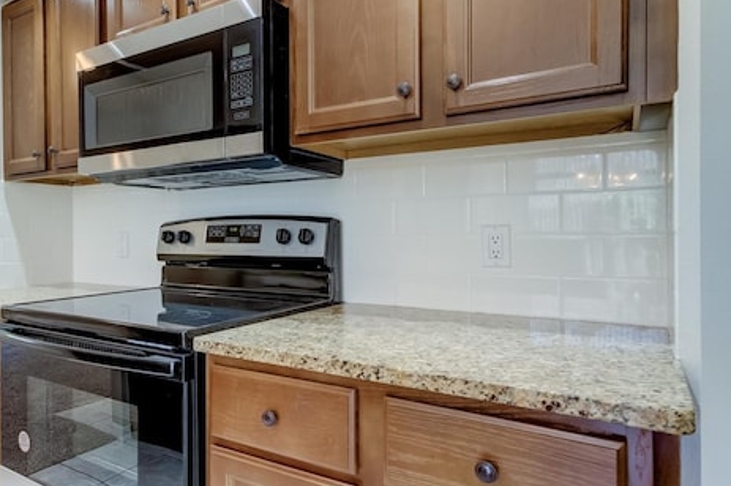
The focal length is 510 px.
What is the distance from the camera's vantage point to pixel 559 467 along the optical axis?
2.65 feet

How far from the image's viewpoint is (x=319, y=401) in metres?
1.00

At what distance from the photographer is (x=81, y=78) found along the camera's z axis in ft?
5.55

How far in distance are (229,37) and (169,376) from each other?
92cm

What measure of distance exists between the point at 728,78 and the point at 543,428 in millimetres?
563

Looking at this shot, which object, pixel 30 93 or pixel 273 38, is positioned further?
pixel 30 93

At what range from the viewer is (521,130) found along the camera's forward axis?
1.36m

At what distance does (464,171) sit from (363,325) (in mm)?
554

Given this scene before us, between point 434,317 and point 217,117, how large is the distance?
0.83 m

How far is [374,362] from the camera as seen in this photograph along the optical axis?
938 mm

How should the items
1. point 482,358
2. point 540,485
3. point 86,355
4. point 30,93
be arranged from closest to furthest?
point 540,485, point 482,358, point 86,355, point 30,93

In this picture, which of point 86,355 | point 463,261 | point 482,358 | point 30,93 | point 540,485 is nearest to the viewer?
point 540,485

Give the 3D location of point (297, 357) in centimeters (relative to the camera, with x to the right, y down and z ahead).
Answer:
(-13, 22, 100)

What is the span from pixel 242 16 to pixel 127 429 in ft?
3.69

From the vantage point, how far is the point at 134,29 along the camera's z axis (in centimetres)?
166

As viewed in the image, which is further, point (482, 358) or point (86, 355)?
point (86, 355)

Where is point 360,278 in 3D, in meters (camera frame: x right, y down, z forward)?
(-0.02, 0.11, 1.67)

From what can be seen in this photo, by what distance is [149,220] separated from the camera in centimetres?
209

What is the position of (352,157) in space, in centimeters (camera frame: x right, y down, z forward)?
(-4, -28, 164)

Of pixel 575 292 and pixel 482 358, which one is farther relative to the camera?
pixel 575 292

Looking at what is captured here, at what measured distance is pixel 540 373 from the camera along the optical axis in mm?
885

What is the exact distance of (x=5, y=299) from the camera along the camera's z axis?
175 cm

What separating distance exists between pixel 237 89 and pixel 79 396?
0.95 m
